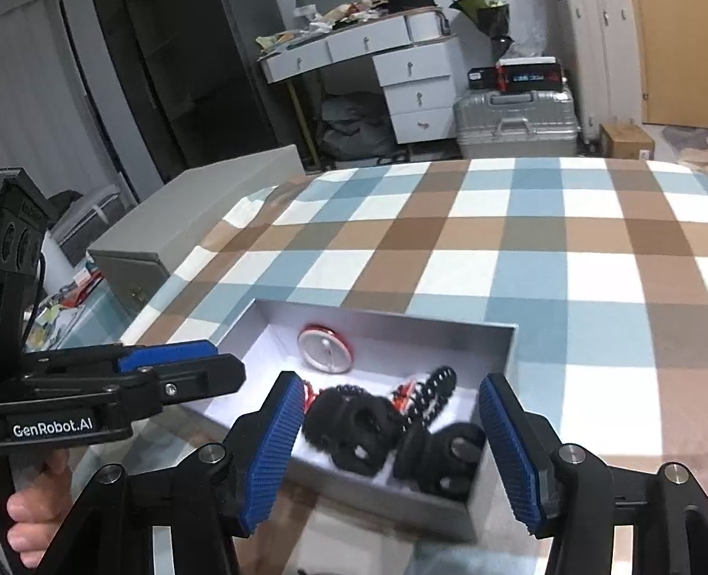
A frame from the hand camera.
The real-world distance between the open grey box at (383,325) and the red-rimmed badge at (325,346) is approximately 60 millimeters.
The depth at the red-rimmed badge at (325,346) is 258 millimeters.
distance from pixel (698,341) to pixel (448,37) is roughly 1694 millimeters
